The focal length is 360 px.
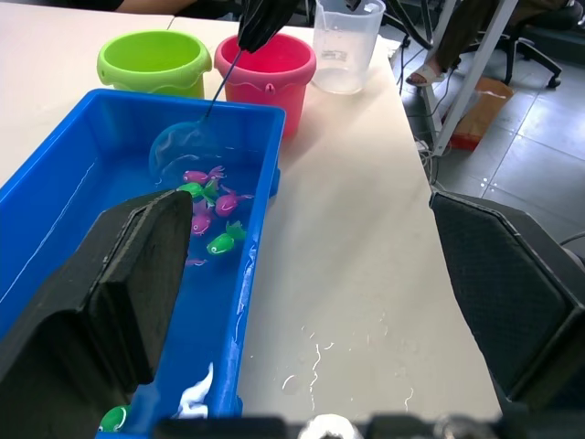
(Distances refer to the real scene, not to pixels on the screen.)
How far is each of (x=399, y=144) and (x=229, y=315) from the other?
378 millimetres

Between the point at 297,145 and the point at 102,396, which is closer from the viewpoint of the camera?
the point at 102,396

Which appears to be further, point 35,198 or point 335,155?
point 335,155

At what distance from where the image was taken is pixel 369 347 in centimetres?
28.3

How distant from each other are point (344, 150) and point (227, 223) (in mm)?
220

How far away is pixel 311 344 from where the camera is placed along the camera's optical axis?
11.06 inches

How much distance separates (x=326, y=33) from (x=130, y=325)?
50.9cm

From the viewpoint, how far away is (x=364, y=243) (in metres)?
0.36

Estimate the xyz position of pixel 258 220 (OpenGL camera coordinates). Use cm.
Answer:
(-2.3, -0.2, -25.3)

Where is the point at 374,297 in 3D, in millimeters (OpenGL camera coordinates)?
(74, -71, -315)

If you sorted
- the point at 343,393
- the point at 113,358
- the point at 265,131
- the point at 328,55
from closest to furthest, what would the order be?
the point at 113,358 < the point at 343,393 < the point at 265,131 < the point at 328,55

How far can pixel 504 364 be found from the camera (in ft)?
0.23

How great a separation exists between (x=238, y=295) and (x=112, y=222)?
0.496ft

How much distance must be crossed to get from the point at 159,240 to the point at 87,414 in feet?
0.10

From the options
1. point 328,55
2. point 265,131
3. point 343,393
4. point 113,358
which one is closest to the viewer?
point 113,358

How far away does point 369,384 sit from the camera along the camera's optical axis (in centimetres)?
26.3

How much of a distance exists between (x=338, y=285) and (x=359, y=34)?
1.169 ft

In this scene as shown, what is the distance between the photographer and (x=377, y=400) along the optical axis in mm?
256

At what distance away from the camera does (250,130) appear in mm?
363

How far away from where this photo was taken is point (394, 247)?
0.36 meters

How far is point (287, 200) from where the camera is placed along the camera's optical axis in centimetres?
39.2

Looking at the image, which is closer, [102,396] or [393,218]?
[102,396]

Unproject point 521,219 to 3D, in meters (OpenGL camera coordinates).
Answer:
(0.046, 0.000, -0.070)
